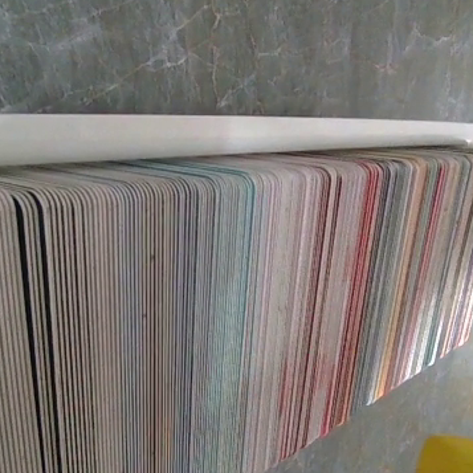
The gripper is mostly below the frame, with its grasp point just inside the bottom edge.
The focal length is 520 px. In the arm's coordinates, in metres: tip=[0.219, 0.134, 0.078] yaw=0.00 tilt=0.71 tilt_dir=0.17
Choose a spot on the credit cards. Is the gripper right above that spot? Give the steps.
Credit cards: pixel (202, 349)
Where the gripper would land: (131, 428)
Offset right in the picture ≈ 0.019 m
Offset up in the picture ≈ 0.011 m
Picture right, in the arm's axes = (cos(yaw), sin(yaw)) = (cos(0.00), sin(0.00)) = (1.000, 0.000)
Picture up, in the arm's axes = (-sin(yaw), cos(yaw)) = (0.000, 1.000)
Move = offset right * picture right + offset up * picture up = 0.019 * (1.000, 0.000) + 0.011 * (0.000, 1.000) = (0.019, 0.011) m
New position = tip + move = (0.219, 0.134) + (0.019, 0.011) = (0.238, 0.145) m
Length of the move = sqrt(0.019^2 + 0.011^2) = 0.022 m
Lined up (within 0.02 m)? 0.022 >= 0.02, so no
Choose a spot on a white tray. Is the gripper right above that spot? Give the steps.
White tray: pixel (109, 137)
Where the gripper would land: (131, 428)
Offset right in the picture ≈ 0.007 m (measured in the arm's xy plane; from this camera angle, the point appears left of the landing spot)
Offset up in the picture ≈ 0.054 m
Picture right, in the arm's axes = (cos(yaw), sin(yaw)) = (cos(0.00), sin(0.00)) = (1.000, 0.000)
Picture up, in the arm's axes = (-sin(yaw), cos(yaw)) = (0.000, 1.000)
Move = offset right * picture right + offset up * picture up = 0.007 * (1.000, 0.000) + 0.054 * (0.000, 1.000) = (0.007, 0.054) m
New position = tip + move = (0.219, 0.134) + (0.007, 0.054) = (0.226, 0.188) m
Length of the move = sqrt(0.007^2 + 0.054^2) = 0.054 m
Lined up (within 0.02 m)? 0.054 >= 0.02, so no
